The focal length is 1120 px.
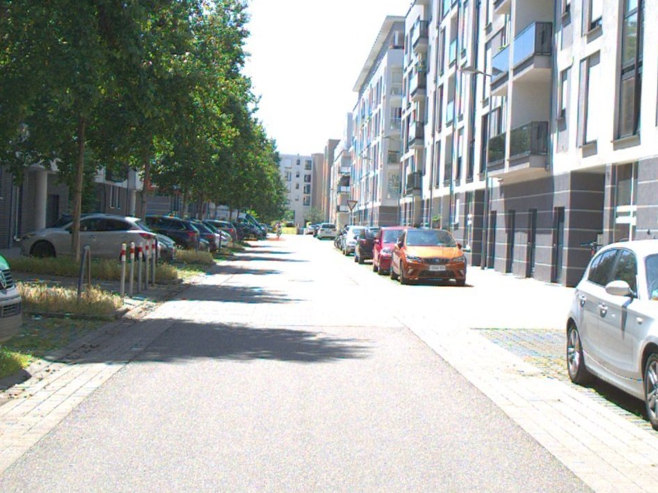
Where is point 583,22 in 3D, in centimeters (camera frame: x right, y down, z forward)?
(686, -576, 3011)

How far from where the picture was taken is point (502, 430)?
852 cm

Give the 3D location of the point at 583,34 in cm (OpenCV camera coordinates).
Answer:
(684, -546, 3014)

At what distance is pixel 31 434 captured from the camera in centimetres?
798

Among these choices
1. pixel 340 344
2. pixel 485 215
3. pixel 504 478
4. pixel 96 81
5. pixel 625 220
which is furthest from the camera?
pixel 485 215

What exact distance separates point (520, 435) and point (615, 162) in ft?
64.4

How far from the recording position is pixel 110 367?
11.6 metres

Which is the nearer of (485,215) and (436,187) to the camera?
(485,215)

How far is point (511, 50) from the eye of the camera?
3698 cm

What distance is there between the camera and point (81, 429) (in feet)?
26.4

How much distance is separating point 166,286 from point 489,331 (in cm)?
1043

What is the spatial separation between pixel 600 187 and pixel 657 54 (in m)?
7.44

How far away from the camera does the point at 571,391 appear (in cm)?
1070

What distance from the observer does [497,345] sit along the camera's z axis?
1468 cm

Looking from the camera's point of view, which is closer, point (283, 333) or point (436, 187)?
point (283, 333)

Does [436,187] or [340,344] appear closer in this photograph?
[340,344]

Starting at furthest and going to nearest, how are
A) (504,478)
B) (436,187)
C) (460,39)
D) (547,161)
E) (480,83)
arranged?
(436,187)
(460,39)
(480,83)
(547,161)
(504,478)

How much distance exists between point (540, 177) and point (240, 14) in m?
21.9

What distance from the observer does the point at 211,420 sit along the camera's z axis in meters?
8.64

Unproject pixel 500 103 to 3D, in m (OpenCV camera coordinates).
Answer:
(6.40, -5.08, 41.75)

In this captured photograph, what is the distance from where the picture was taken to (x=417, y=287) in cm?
2761

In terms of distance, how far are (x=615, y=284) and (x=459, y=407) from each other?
69.1 inches

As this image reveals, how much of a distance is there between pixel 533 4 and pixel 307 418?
98.2 feet
